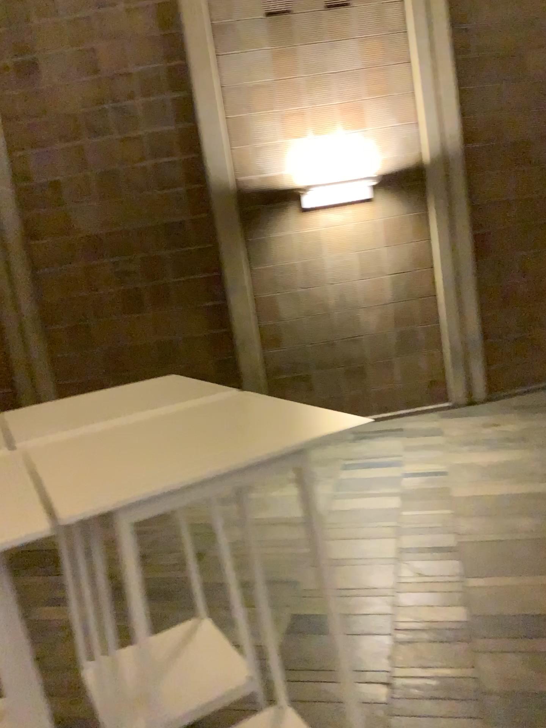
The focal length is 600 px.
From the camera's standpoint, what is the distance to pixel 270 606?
2.65 meters

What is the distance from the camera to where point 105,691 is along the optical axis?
1914mm

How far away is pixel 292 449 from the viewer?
1134 millimetres

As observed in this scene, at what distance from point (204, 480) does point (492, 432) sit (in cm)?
410

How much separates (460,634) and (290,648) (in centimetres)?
66

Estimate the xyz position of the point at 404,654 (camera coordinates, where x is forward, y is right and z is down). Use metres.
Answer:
(2.26, 0.49, 1.11)

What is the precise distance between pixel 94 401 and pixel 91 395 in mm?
109

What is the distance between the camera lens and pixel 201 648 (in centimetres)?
197

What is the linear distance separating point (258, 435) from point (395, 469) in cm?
317

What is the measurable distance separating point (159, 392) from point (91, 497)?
2.64 ft

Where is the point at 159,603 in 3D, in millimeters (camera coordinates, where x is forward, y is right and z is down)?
(2875, -535, 1175)

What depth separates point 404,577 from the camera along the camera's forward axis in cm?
278

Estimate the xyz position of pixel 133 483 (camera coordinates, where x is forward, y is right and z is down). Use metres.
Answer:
(1.04, -0.24, 0.22)

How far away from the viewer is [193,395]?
1661mm

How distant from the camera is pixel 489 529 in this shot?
313 centimetres

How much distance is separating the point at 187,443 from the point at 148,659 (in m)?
1.12

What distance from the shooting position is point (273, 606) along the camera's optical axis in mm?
2660

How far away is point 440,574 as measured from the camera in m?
2.77
